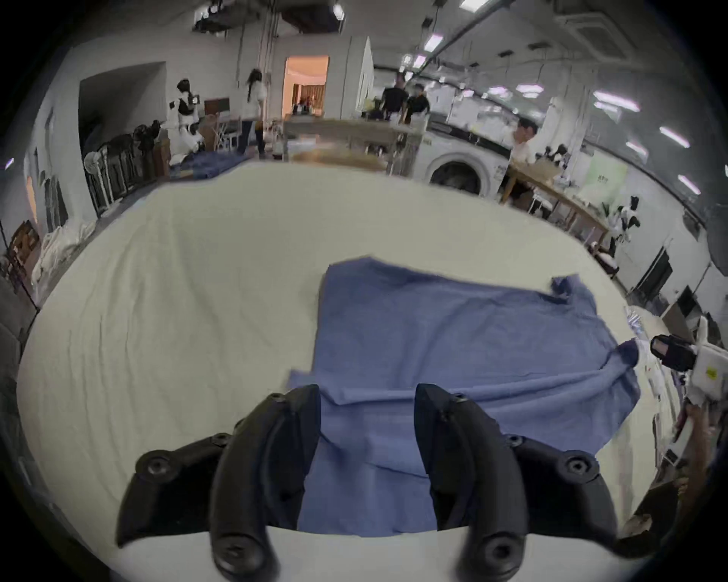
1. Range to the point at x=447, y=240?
Roughly 42.6 centimeters.
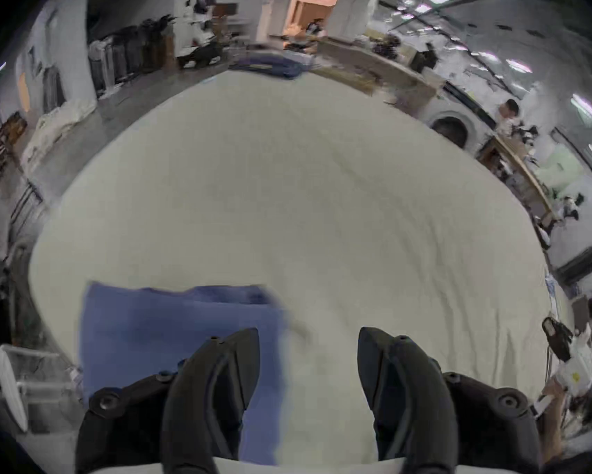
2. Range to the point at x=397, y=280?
Roughly 25.1 centimeters.
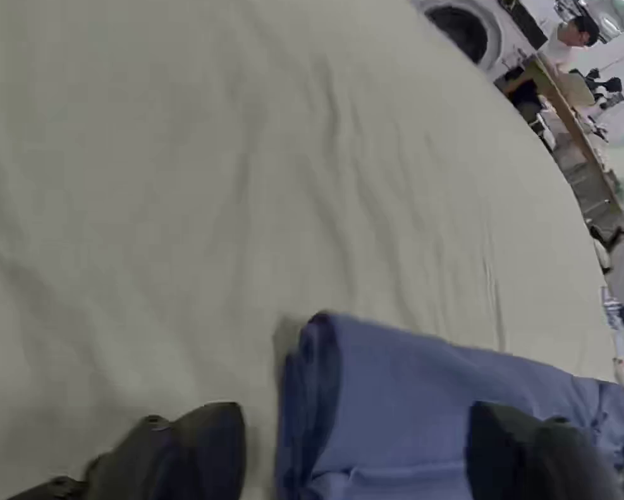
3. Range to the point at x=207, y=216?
Roughly 16.8 centimeters.
